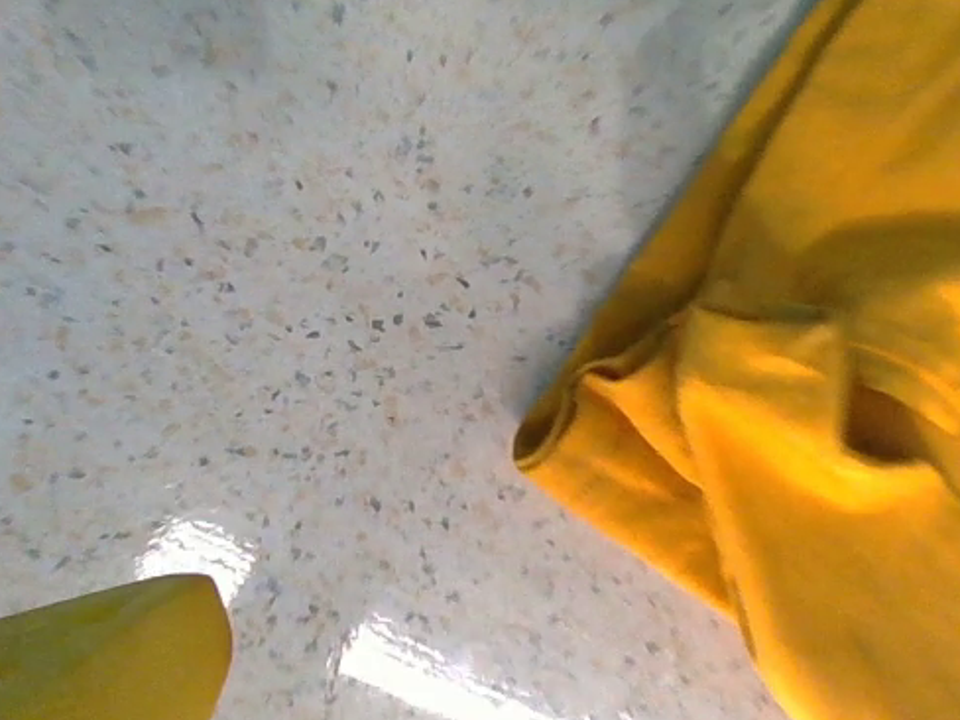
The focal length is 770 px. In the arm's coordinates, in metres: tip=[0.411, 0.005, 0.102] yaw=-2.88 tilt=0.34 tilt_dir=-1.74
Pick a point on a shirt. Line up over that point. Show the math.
Shirt: at (612, 429)
Spot straight below the gripper: (555, 441)
Error right in the image ~ 0.013 m
Error up in the image ~ 0.001 m
Image right, in the arm's axes = (cos(yaw), sin(yaw)) = (cos(-2.88), sin(-2.88)) = (-0.966, -0.259)
Image up, in the arm's axes = (-sin(yaw), cos(yaw)) = (0.259, -0.966)
Move = error right * image right + error up * image up = 0.013 * (-0.966, -0.259) + 0.001 * (0.259, -0.966) = (-0.012, -0.004) m
New position = tip + move = (0.411, 0.005) + (-0.012, -0.004) = (0.399, 0.001) m
Length of the move = sqrt((-0.012)**2 + (-0.004)**2) = 0.013 m
Lined up before the move (within 0.02 m)? 0.013 < 0.02, so yes
